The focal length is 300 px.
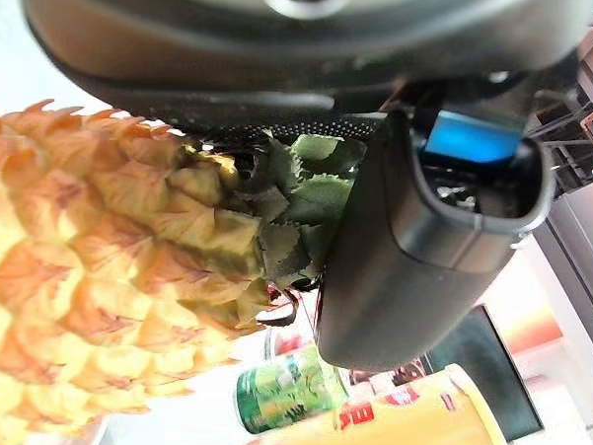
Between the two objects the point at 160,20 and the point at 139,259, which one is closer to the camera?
the point at 160,20

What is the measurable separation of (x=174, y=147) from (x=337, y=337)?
6.4cm

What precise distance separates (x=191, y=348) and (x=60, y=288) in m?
0.033

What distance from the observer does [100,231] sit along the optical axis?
0.232 feet

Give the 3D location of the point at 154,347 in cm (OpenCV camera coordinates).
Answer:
(-3.5, 3.1, 7.5)

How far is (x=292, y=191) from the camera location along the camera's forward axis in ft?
0.266

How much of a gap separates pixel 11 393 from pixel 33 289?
0.082 feet

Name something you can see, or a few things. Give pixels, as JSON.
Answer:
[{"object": "pineapple", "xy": [85, 279]}, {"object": "green can", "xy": [291, 392]}, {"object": "leaves", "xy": [307, 194]}, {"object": "yellow pack", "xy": [409, 422]}]

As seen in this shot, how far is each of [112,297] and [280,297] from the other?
42 millimetres

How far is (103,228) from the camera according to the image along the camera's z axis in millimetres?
71

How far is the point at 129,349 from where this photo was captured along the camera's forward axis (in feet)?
0.243

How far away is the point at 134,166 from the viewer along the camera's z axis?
0.243ft

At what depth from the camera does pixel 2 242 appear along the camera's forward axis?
0.214 feet

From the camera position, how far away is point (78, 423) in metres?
0.075

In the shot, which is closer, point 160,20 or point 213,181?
point 160,20

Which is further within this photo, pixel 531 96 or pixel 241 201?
pixel 241 201

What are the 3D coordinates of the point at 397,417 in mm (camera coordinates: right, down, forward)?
(70, 135, 203)

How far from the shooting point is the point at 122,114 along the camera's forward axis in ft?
0.278
